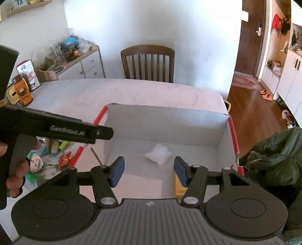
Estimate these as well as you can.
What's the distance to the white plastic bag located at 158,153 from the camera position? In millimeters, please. Around 313 millimetres.
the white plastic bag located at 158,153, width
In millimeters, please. Around 47 millimetres.
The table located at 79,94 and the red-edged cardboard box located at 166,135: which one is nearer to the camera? The red-edged cardboard box.
